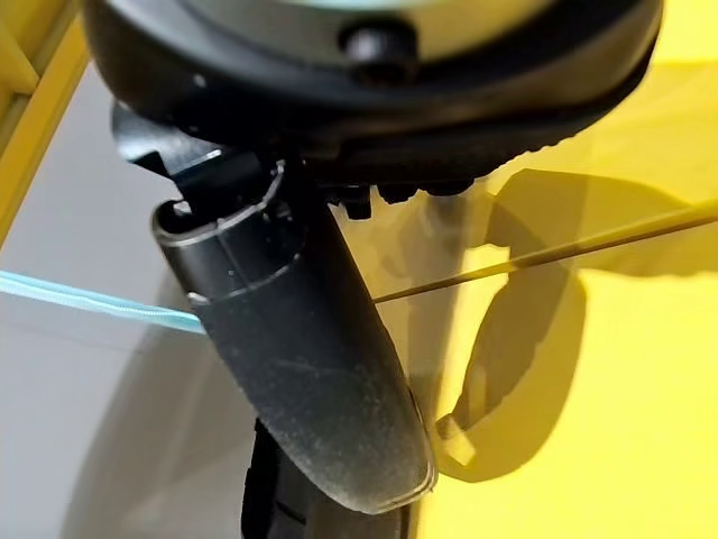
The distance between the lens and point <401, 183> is 79 millimeters.
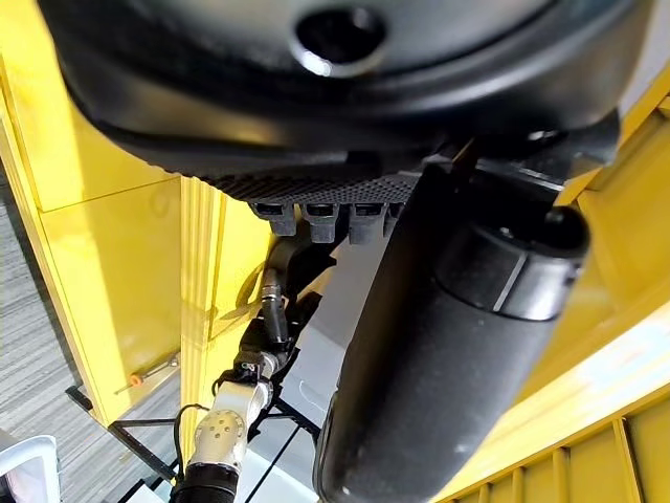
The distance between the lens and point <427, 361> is 73 millimeters.
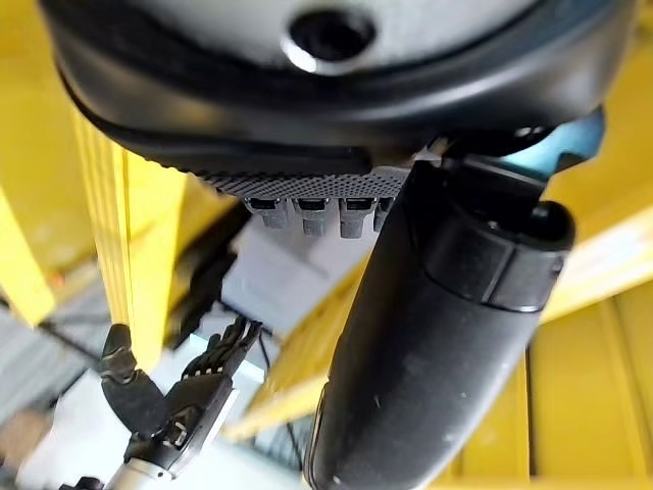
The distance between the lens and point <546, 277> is 64 millimeters.
